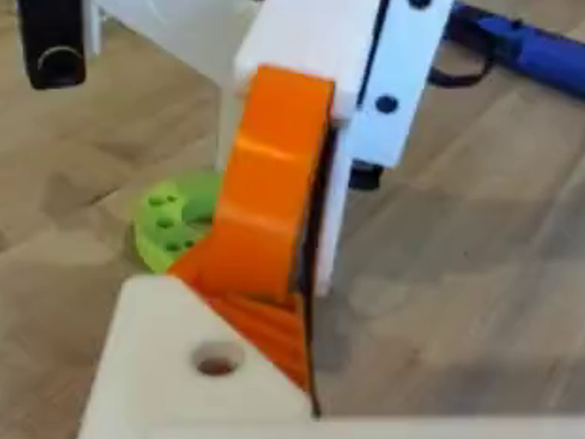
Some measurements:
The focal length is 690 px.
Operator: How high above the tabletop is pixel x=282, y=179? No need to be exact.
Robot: 0.20 m.
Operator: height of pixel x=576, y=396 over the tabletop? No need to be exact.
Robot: 0.00 m.
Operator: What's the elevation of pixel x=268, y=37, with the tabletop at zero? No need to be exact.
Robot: 0.21 m.
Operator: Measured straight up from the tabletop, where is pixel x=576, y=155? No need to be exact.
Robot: 0.00 m.
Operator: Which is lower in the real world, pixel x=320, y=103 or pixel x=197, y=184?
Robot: Pixel x=197, y=184.
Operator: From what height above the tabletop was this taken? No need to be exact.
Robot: 0.29 m.
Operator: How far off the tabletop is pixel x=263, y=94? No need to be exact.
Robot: 0.20 m.
